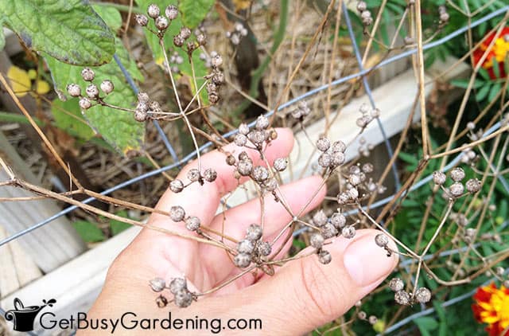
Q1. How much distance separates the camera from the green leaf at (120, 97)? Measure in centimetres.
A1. Roughly 44.4cm from the viewpoint.

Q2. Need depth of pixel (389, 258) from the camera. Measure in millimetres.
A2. Roughly 383mm.

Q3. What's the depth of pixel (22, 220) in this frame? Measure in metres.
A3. That's 0.498m.

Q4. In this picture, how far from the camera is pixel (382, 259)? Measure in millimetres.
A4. 380mm or so.

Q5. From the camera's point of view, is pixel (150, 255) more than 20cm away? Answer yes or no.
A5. Yes.

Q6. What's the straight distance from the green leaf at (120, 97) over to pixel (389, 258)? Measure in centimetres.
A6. Roughly 18.2cm.

